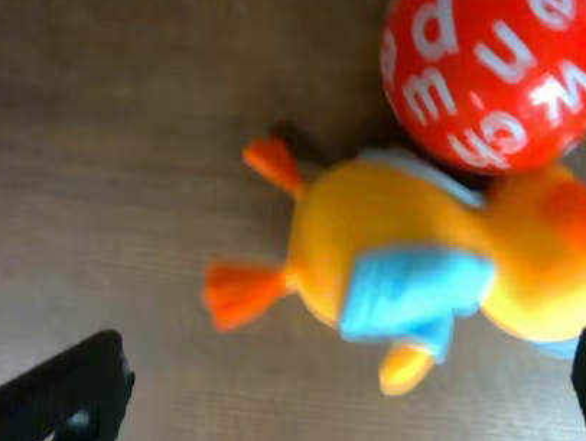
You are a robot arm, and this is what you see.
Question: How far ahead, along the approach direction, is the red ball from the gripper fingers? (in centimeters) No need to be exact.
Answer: 4 cm.

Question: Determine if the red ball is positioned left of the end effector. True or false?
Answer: False.

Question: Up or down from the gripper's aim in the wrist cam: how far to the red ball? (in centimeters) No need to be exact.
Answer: 6 cm up.

